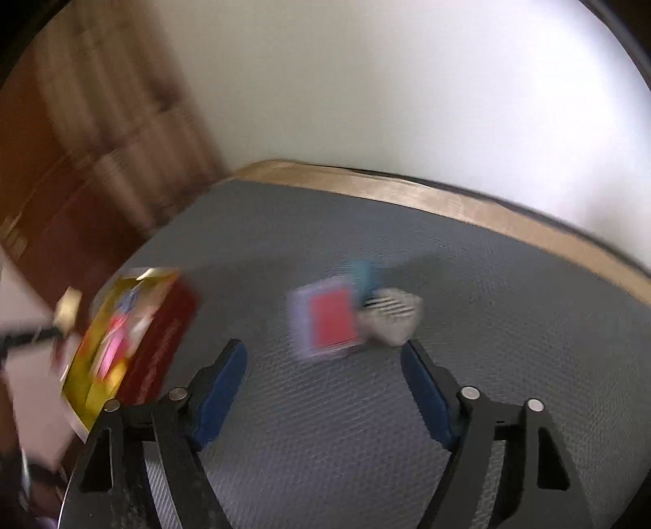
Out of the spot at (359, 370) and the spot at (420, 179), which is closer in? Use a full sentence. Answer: Between the spot at (359, 370) and the spot at (420, 179), the lens is nearest to the spot at (359, 370).
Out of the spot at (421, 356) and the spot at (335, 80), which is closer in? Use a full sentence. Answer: Between the spot at (421, 356) and the spot at (335, 80), the lens is nearest to the spot at (421, 356).
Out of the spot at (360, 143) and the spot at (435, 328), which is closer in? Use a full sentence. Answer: Between the spot at (360, 143) and the spot at (435, 328), the lens is nearest to the spot at (435, 328).
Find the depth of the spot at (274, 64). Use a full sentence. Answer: The z-distance from the camera to the spot at (274, 64) is 38.3 centimeters.
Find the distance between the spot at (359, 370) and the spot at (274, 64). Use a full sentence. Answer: The estimated distance from the spot at (274, 64) to the spot at (359, 370) is 58.0 centimeters.
